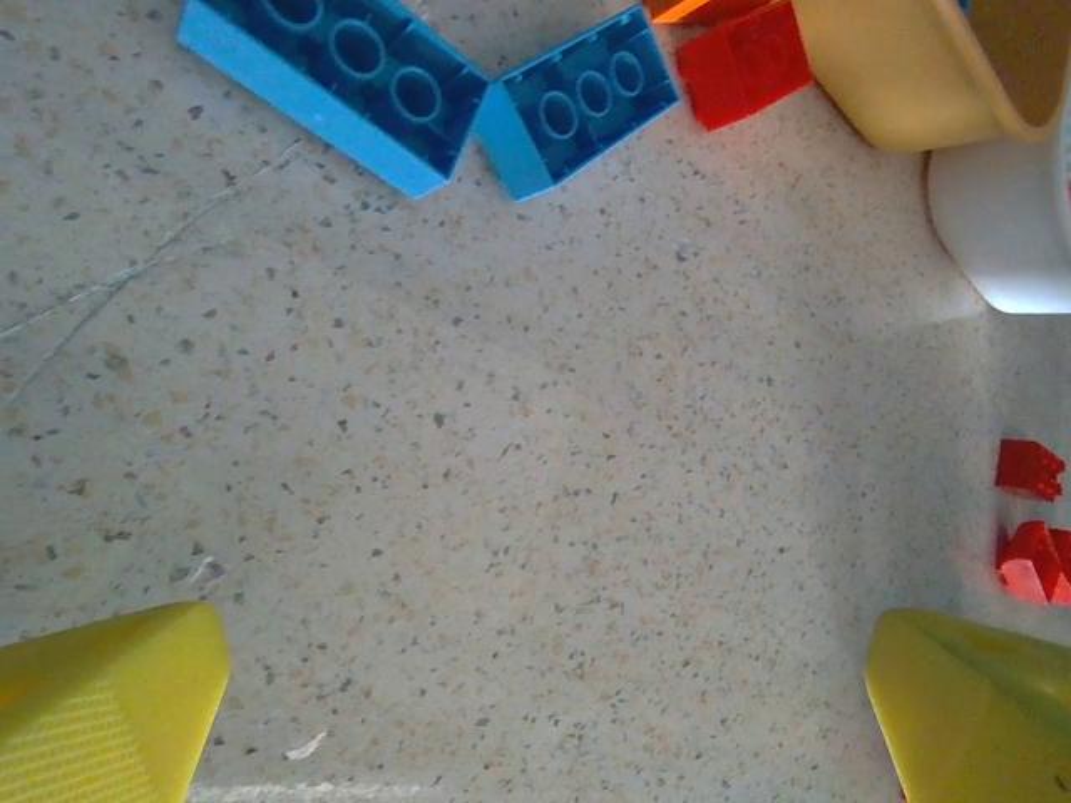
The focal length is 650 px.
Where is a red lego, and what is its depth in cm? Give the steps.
Position in the image: (1028, 469)
Edge pixels: (1026, 496), (1035, 442)
Size in pixels = sqrt((1035 - 1026)^2 + (496 - 442)^2) = 55 px
True size ≈ 3.5 cm
Distance from the camera = focal length * true size / size in pixels = 650 * 3.5 / 55 = 41.4 cm
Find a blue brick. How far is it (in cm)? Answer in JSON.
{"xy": [358, 71], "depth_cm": 15.4}
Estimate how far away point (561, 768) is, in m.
0.213
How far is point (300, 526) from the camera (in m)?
0.163
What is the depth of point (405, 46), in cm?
15.8
